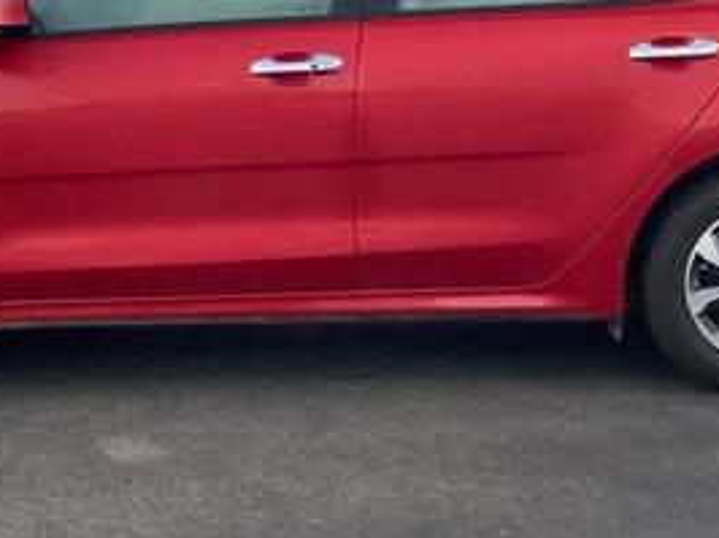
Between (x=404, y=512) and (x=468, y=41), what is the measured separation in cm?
151

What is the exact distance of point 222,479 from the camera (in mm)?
4707

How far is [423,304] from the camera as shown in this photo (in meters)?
5.34

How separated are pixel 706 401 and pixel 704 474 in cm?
68

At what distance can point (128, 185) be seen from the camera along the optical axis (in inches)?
203

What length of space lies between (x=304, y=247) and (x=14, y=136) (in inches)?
36.9

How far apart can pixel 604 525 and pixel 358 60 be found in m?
1.60

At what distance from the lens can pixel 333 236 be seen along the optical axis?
17.2 ft

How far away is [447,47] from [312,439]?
49.0 inches

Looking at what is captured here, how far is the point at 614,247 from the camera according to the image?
5314 mm

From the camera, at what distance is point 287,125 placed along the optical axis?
5134mm

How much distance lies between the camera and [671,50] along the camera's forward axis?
17.2 ft

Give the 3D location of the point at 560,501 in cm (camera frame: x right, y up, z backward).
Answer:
(53, -60, -456)

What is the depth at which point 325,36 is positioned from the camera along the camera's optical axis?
16.9 feet

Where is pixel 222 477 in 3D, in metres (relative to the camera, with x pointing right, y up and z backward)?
(-0.37, -0.57, -4.73)

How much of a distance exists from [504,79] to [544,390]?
1.03 metres

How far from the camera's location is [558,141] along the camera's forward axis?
5.22m

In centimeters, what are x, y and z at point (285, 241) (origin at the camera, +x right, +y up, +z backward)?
(-23, 8, -522)
